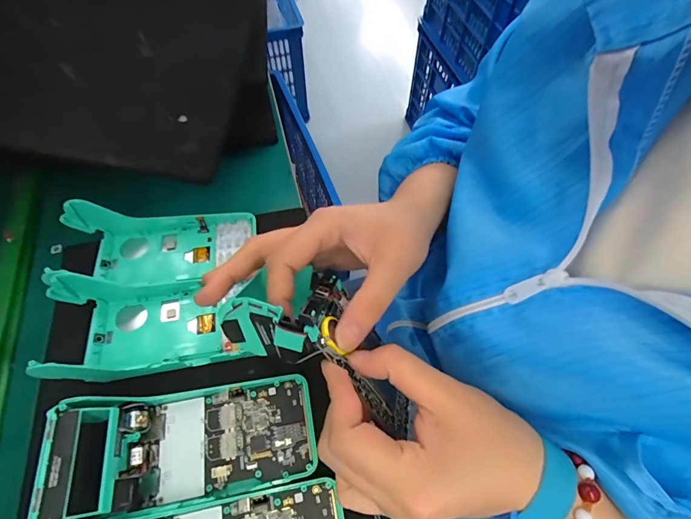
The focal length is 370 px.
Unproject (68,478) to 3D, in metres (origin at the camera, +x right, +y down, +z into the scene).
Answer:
(-0.164, 0.130, 0.219)

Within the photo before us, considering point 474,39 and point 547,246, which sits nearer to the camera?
point 547,246

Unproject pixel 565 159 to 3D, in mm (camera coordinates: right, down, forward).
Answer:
(134, -61, 225)

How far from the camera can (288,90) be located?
1.468 metres

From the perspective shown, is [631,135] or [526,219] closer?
[631,135]

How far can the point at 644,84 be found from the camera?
0.175m

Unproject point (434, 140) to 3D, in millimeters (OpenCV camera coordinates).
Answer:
(79, -106, 328)

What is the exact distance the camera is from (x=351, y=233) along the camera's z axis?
0.790 ft

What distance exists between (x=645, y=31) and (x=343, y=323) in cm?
20.7

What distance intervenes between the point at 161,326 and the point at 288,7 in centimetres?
155.4

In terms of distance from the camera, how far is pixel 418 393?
206mm

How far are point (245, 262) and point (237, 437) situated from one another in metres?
0.136

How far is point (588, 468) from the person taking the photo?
0.204m

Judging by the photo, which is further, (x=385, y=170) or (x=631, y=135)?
(x=385, y=170)

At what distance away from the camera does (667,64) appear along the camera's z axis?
0.545 feet

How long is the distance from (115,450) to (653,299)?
32.3 cm

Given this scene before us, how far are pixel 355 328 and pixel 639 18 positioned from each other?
212 mm

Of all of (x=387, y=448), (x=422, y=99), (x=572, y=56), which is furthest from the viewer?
(x=422, y=99)

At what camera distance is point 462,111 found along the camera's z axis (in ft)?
1.193

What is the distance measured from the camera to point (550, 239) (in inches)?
8.91

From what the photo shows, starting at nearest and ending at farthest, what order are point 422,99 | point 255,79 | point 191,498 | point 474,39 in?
1. point 191,498
2. point 255,79
3. point 474,39
4. point 422,99

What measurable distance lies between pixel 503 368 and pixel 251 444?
0.189m

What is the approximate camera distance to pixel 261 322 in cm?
21.6
